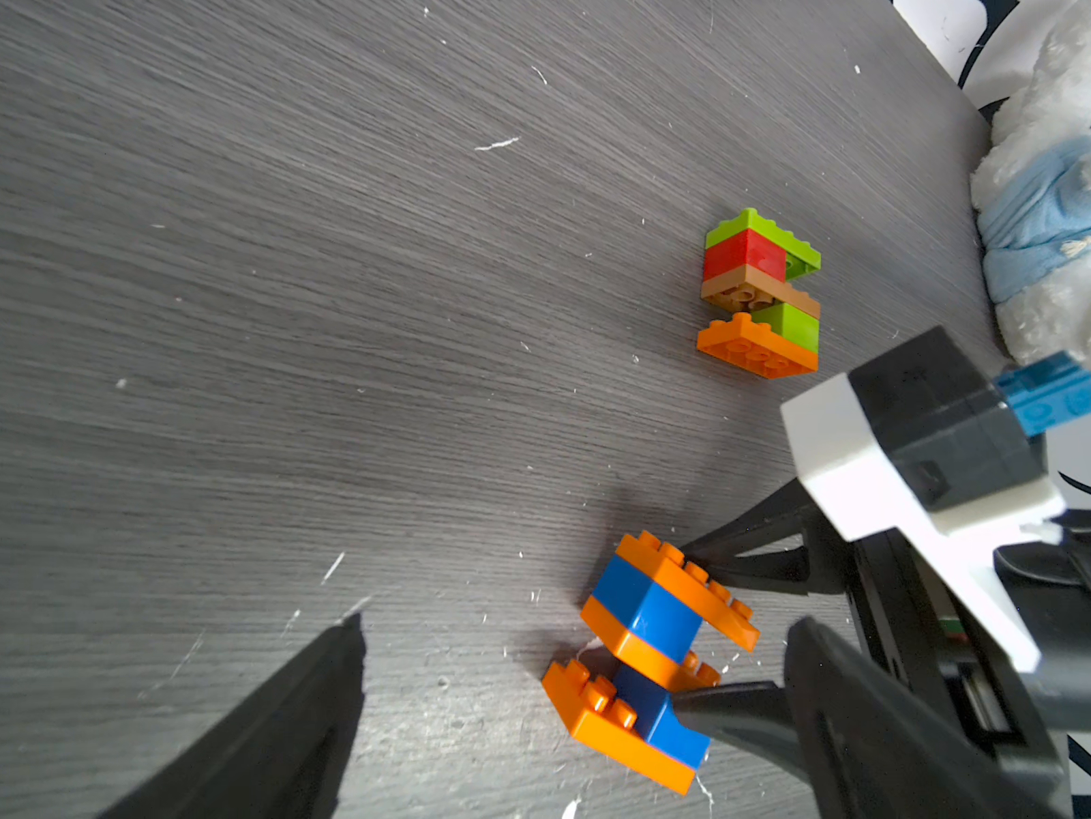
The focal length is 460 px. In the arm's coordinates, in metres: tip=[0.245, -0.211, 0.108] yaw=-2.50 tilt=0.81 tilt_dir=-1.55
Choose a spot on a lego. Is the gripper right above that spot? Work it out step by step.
Lego: pixel (740, 342)
Where the gripper would land: (439, 574)
Offset right in the picture: about 0.146 m
Offset up in the picture: about 0.098 m
Picture right, in the arm's axes = (cos(yaw), sin(yaw)) = (cos(-2.50), sin(-2.50)) = (-0.801, -0.598)
Picture up, in the arm's axes = (-sin(yaw), cos(yaw)) = (0.598, -0.801)
Move = offset right * picture right + offset up * picture up = 0.146 * (-0.801, -0.598) + 0.098 * (0.598, -0.801) = (-0.058, -0.166) m
Target = tip + move = (0.245, -0.211) + (-0.058, -0.166) = (0.187, -0.377) m
Distance to move = sqrt((-0.058)^2 + (-0.166)^2) = 0.176 m
Lined up (within 0.02 m)? 0.176 >= 0.02, so no
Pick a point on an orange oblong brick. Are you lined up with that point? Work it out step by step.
Orange oblong brick: pixel (730, 618)
Where the gripper would land: (439, 574)
Offset right in the picture: about 0.109 m
Offset up in the picture: about -0.021 m
Picture right, in the arm's axes = (cos(yaw), sin(yaw)) = (cos(-2.50), sin(-2.50)) = (-0.801, -0.598)
Picture up, in the arm's axes = (-sin(yaw), cos(yaw)) = (0.598, -0.801)
Move = offset right * picture right + offset up * picture up = 0.109 * (-0.801, -0.598) + (-0.021) * (0.598, -0.801) = (-0.100, -0.048) m
Target = tip + move = (0.245, -0.211) + (-0.100, -0.048) = (0.145, -0.259) m
Distance to move = sqrt((-0.100)^2 + (-0.048)^2) = 0.111 m
Lined up (within 0.02 m)? 0.111 >= 0.02, so no
